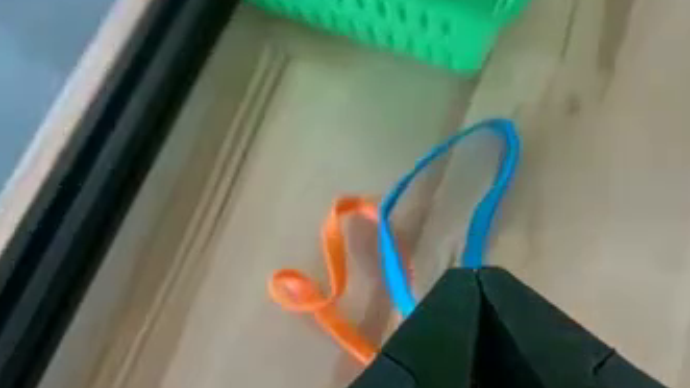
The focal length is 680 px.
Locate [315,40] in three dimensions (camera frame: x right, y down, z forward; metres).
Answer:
(-0.010, -0.056, 0.249)

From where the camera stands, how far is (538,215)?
0.216 meters

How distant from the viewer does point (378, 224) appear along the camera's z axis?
22.0 centimetres

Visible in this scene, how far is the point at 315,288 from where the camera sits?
0.217m

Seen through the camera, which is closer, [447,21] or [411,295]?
[447,21]

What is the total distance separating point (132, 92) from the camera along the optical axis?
0.229 m

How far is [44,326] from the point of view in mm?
215

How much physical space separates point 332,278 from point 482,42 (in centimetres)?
8.7

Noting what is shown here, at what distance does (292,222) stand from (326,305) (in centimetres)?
3.0

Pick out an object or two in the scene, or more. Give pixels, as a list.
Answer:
- blue rubber band [451, 211]
- orange rubber band [332, 245]

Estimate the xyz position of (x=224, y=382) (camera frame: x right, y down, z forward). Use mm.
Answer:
(-36, 57, 211)

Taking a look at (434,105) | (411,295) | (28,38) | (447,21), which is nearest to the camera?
(447,21)

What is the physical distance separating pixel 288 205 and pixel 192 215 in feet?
0.105

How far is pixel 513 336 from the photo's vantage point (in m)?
0.078

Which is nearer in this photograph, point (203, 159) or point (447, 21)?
point (447, 21)

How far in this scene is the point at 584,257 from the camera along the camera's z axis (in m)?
0.209

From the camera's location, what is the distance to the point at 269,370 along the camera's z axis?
0.690 ft

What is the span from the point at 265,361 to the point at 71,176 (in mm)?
84
